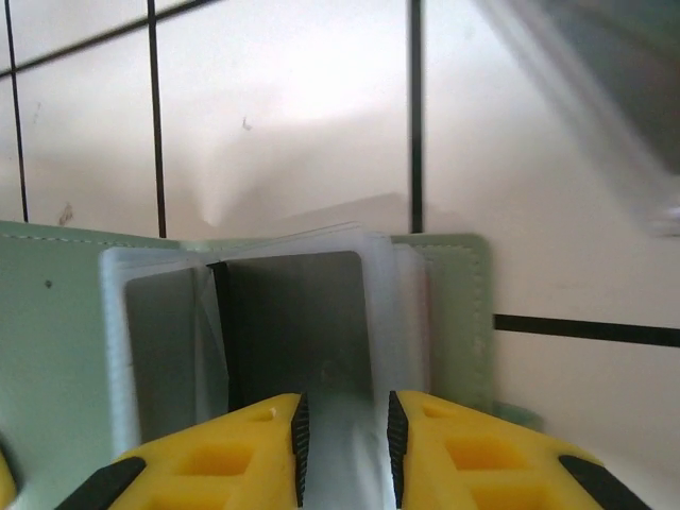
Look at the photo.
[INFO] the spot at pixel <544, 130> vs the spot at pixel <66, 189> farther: The spot at pixel <66, 189>
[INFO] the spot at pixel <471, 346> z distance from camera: 11 cm
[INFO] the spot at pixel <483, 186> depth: 10 cm
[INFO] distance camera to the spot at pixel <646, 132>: 8 cm
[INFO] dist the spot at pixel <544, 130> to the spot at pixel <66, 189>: 19 cm
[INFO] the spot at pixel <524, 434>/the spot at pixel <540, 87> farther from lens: The spot at pixel <540, 87>
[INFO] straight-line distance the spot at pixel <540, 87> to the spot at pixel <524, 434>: 7 cm
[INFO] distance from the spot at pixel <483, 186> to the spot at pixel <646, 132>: 3 cm
